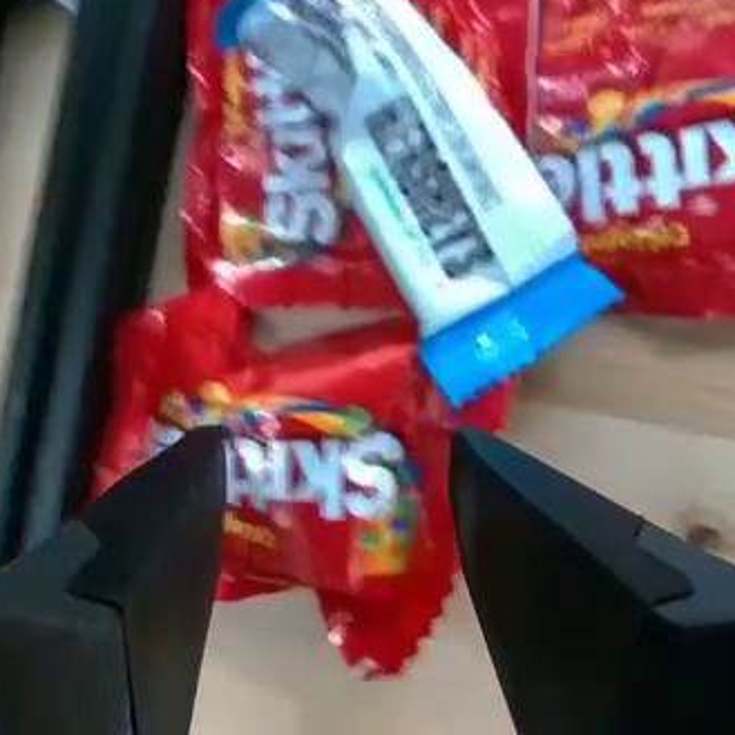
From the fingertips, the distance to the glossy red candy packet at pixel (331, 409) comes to 2.1cm.
